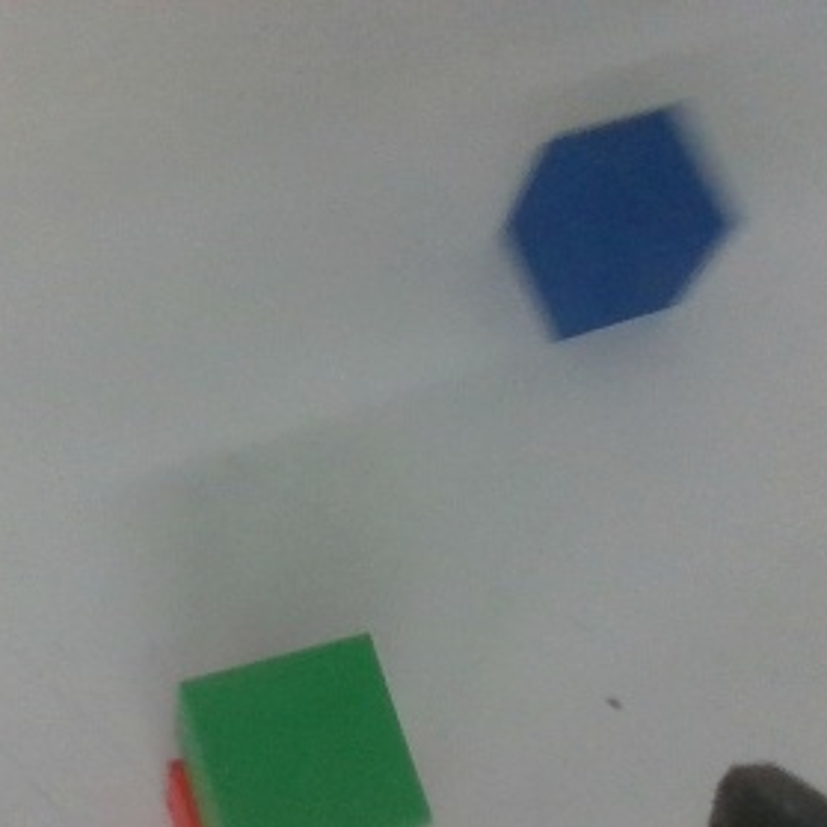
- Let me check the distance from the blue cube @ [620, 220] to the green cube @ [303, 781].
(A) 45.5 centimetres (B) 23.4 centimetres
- (B) 23.4 centimetres
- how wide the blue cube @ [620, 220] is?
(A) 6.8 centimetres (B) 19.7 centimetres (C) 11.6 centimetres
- (A) 6.8 centimetres
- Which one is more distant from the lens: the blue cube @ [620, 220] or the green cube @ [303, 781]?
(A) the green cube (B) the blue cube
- (B) the blue cube
